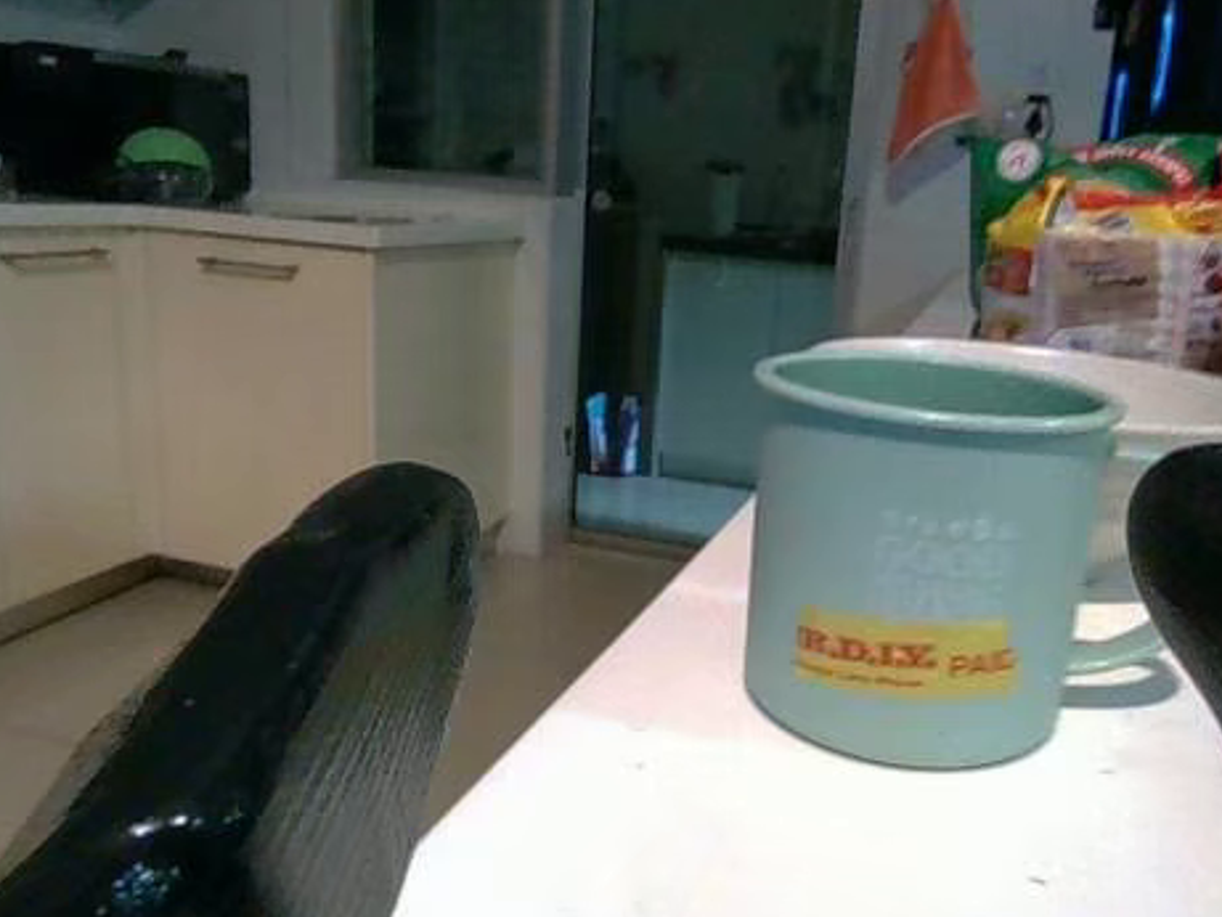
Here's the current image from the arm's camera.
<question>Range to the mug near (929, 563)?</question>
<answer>225mm.</answer>
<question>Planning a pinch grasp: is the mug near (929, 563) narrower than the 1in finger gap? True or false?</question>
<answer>False.</answer>
